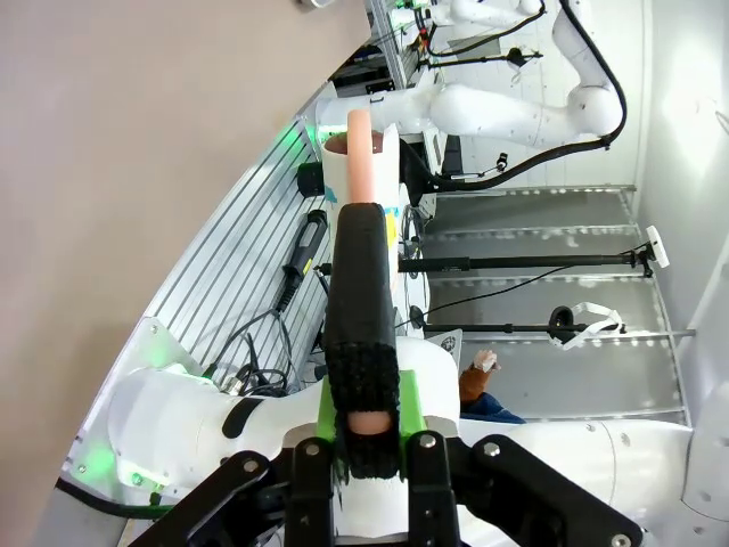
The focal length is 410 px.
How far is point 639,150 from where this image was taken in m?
3.375

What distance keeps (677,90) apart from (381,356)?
142.63 inches

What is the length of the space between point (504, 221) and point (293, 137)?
138.13 inches

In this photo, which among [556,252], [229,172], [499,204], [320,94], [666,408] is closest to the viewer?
[229,172]

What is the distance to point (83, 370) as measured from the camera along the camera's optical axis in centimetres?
26.7

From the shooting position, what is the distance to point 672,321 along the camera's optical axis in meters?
2.803

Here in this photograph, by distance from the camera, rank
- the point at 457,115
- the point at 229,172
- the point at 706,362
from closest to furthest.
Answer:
1. the point at 229,172
2. the point at 457,115
3. the point at 706,362

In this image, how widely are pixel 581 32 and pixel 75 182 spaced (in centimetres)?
90.5

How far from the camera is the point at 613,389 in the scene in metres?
2.634

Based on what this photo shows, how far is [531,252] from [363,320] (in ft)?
12.707

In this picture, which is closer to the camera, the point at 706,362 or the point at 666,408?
the point at 706,362

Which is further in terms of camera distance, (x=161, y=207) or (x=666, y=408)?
(x=666, y=408)

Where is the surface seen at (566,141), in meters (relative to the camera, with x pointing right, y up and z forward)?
(0.458, 0.360, 0.855)

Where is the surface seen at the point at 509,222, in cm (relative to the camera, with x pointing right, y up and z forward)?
(139.0, 72.5, 398.5)

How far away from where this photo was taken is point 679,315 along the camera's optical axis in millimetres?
2672

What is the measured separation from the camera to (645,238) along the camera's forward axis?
11.000 ft

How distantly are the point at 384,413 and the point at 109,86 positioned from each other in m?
0.351

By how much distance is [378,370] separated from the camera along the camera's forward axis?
11.4 centimetres

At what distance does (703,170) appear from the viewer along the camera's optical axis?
83.76 inches

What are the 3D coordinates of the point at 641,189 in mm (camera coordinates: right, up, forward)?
(2757, 1070, 3504)

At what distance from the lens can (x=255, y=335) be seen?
0.734 meters

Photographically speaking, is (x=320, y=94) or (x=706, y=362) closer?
(x=320, y=94)

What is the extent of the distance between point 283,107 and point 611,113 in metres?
0.704
